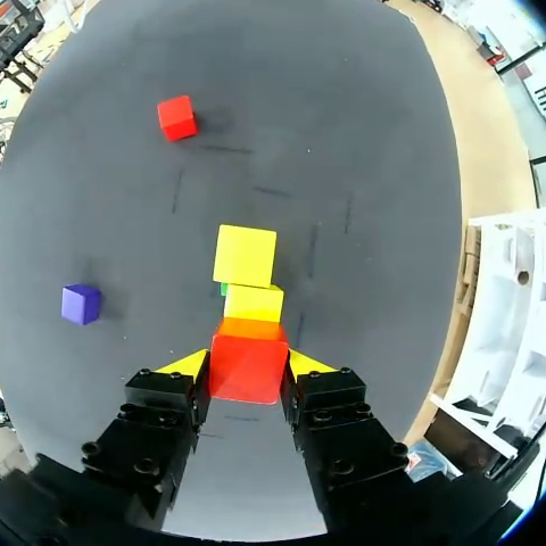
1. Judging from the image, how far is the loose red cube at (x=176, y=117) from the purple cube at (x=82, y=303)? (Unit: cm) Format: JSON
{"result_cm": 18.6}
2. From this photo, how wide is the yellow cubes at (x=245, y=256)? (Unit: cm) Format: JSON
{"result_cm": 3.0}
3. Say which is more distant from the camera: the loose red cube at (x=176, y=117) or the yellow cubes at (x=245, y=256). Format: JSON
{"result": "loose red cube"}
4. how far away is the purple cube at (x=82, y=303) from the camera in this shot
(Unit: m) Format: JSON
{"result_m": 0.174}
